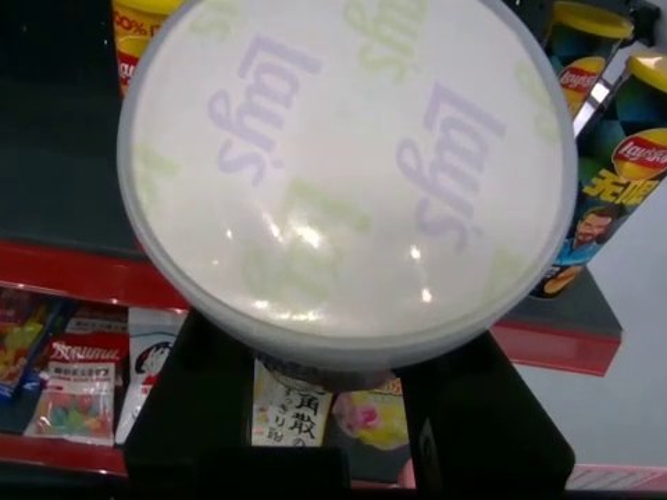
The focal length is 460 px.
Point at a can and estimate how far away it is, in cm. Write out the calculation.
Position in the image: (588, 29)
Edges: (548, 32), (603, 70)
Size in the image = √((603 - 548)² + (70 - 32)²) = 67 px
Real size ≈ 6.2 cm
Depth = focal length × real size / size in the image = 460 × 6.2 / 67 = 42.6 cm
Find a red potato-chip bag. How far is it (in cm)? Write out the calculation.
Position in the image: (72, 417)
Edges: (68, 439), (85, 335)
Size in the image = √((85 - 68)² + (439 - 335)²) = 105 px
Real size ≈ 15.9 cm
Depth = focal length × real size / size in the image = 460 × 15.9 / 105 = 69.7 cm
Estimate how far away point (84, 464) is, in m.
0.69
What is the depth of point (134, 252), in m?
0.39
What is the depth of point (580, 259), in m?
0.40
